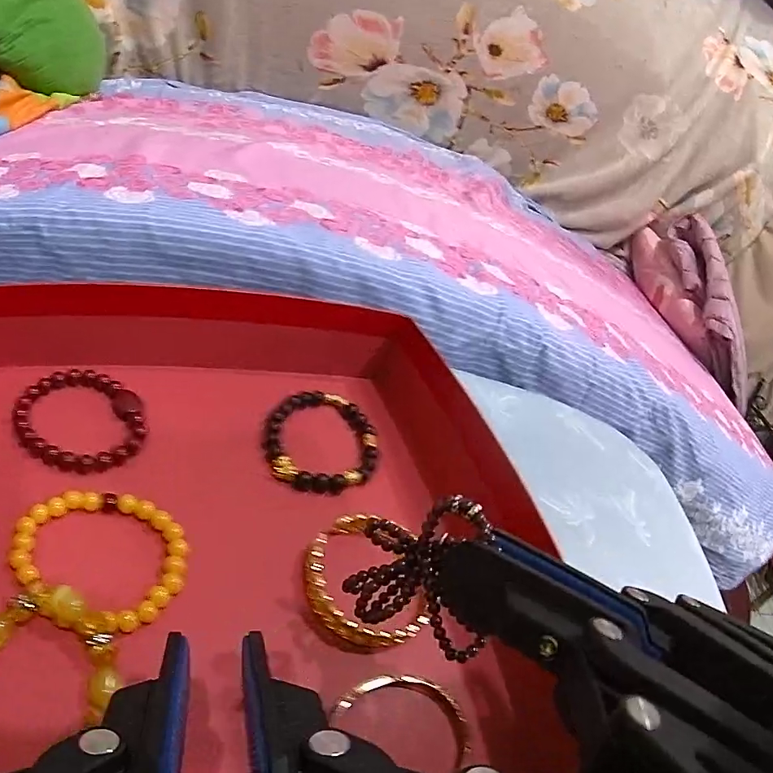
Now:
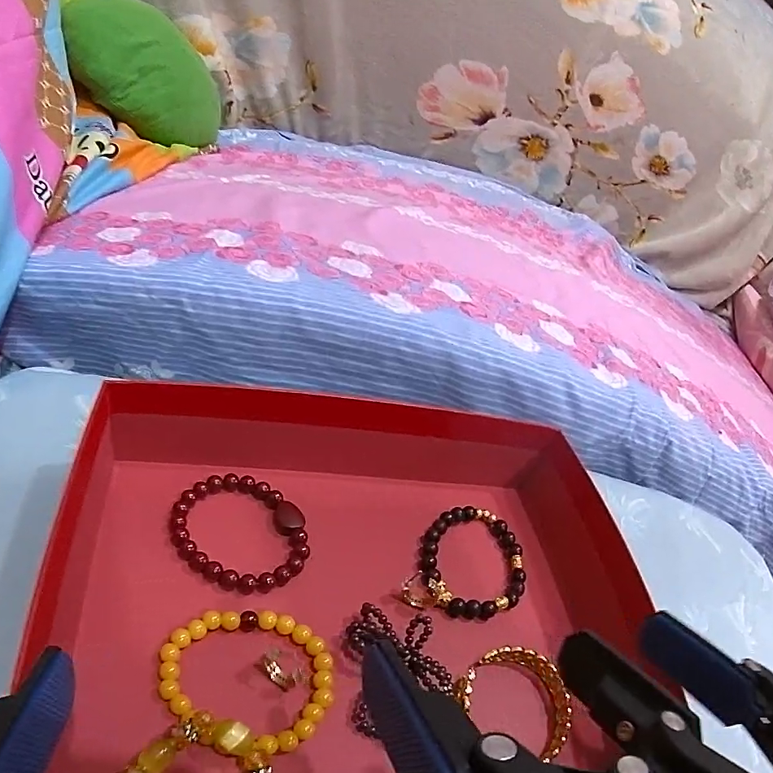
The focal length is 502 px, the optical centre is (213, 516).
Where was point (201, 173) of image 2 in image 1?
[78, 118]
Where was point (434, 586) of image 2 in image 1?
[279, 461]
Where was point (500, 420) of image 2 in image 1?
[344, 306]
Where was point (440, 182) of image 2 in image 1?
[324, 124]
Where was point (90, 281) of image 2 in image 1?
out of view
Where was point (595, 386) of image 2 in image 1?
[459, 291]
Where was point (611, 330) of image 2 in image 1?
[486, 250]
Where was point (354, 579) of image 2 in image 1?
[197, 459]
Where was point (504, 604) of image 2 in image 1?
[355, 478]
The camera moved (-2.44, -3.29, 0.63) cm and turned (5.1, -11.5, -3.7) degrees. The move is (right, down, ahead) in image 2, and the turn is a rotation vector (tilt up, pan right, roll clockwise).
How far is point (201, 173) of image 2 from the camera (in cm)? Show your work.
In image 1: (78, 118)
Lens distortion: too large to triangulate
Depth ≈ 54.2 cm
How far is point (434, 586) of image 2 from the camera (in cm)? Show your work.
In image 1: (279, 461)
Lens distortion: too large to triangulate
Depth ≈ 20.4 cm
